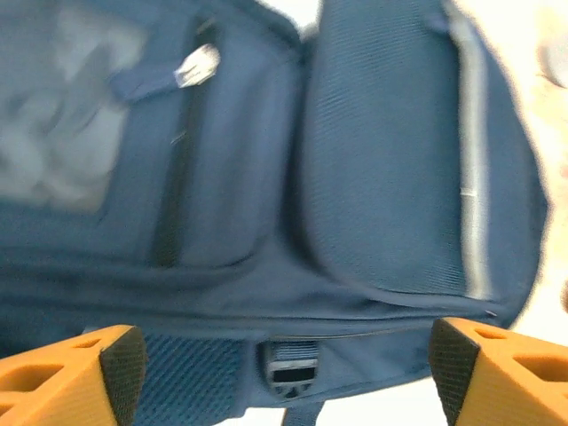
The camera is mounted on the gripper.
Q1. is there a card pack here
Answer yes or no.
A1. no

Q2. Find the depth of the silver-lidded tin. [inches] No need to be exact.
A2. silver-lidded tin not found

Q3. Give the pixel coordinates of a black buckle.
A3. (288, 369)

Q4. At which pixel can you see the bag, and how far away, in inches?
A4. (382, 177), 7 inches

